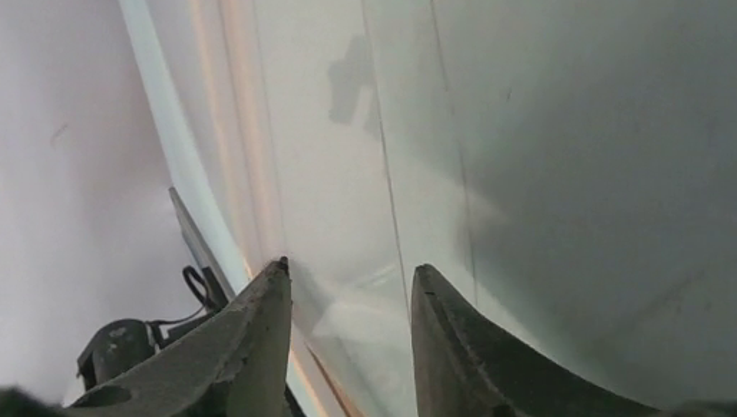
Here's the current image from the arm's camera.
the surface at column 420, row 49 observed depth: 13.6 centimeters
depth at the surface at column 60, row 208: 81.6 centimeters
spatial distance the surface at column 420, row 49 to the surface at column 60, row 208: 80.1 centimeters
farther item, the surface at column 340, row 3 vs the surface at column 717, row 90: the surface at column 340, row 3
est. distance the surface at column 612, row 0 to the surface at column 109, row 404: 8.2 centimeters
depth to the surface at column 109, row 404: 6.7 centimeters
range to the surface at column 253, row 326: 10.0 centimeters
